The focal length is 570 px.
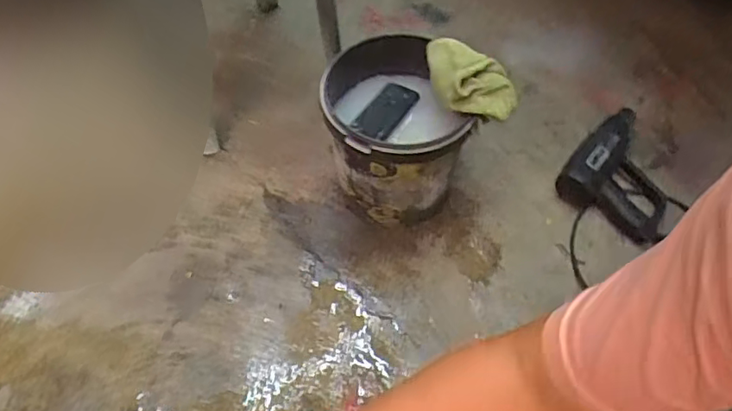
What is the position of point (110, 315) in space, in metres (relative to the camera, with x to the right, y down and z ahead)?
(-0.391, 0.169, 0.879)

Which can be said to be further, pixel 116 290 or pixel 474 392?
pixel 116 290

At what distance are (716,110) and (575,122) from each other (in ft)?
0.873

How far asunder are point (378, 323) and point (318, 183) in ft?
0.950

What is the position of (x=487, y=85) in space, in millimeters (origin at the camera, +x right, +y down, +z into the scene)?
(169, -166, 798)

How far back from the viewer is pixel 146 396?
82.1 cm

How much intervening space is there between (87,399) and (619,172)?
0.929 meters

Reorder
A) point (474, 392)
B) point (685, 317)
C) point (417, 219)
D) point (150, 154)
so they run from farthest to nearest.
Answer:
point (150, 154)
point (417, 219)
point (474, 392)
point (685, 317)

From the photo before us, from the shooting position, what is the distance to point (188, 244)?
0.950 meters

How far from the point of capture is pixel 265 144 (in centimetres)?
105.3

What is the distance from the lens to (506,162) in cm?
109.1

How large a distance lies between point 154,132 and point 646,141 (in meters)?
0.906

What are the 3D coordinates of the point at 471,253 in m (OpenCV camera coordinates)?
(0.178, 0.081, 0.968)

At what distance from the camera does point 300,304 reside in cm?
90.0

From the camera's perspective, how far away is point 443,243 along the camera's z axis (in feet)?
3.203

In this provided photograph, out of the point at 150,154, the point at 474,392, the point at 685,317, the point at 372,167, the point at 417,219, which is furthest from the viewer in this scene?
the point at 150,154

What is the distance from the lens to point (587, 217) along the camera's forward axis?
97.0 centimetres

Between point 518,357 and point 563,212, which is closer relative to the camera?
point 518,357

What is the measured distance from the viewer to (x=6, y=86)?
1.055 meters

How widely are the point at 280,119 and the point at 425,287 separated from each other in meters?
0.414

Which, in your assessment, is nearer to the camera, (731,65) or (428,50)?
(428,50)

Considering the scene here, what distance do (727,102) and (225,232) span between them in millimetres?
1011

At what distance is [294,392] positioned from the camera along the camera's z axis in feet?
2.666
